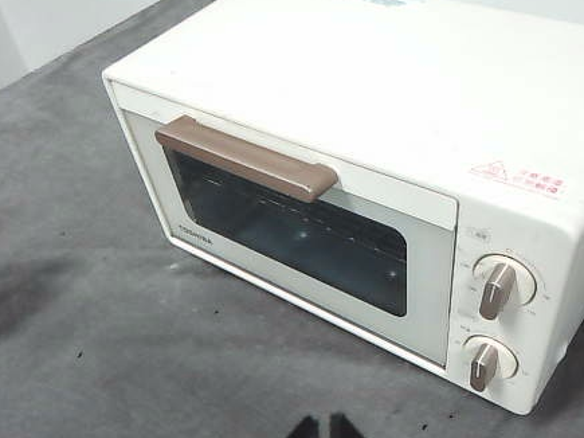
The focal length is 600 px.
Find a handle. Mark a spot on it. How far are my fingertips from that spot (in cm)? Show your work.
Where the fingertips would meet: pixel (325, 435), depth ≈ 12.3 cm
Handle: pixel (302, 180), depth ≈ 36.4 cm
Ahead = object depth - fingertip depth = 36.4 - 12.3 = 24.1 cm
Right of the fingertips ≈ -1.2 cm
Down from the fingertips ≈ -9.5 cm
Straight-line distance = √(ahead² + right² + down²) = √(24.1² + (-1.2)² + (-9.5)²) = 25.9 cm
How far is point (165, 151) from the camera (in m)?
0.480
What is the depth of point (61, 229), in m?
0.656
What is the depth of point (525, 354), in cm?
37.5
